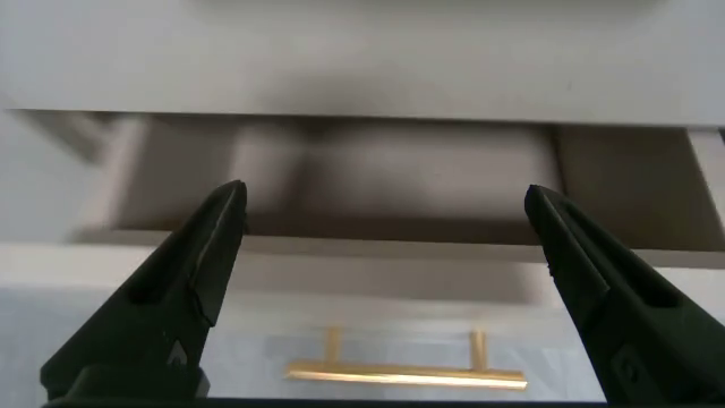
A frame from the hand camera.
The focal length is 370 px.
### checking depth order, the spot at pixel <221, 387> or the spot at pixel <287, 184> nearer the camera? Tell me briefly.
Looks like the spot at pixel <221, 387>.

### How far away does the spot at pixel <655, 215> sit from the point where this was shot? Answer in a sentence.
The spot at pixel <655, 215> sits about 23.1 centimeters away.

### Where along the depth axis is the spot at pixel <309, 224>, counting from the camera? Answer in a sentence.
The depth is 33.8 centimeters.

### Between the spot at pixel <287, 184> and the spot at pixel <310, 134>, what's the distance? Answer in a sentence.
I'd say 5.5 centimeters.

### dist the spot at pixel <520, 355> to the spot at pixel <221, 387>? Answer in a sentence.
It's about 22.8 centimeters.

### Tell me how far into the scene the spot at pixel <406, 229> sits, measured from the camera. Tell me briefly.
Estimated at 32.9 centimeters.

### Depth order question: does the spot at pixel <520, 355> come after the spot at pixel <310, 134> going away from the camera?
no

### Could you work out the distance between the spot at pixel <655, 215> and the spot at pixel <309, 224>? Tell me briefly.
Around 25.5 centimeters.

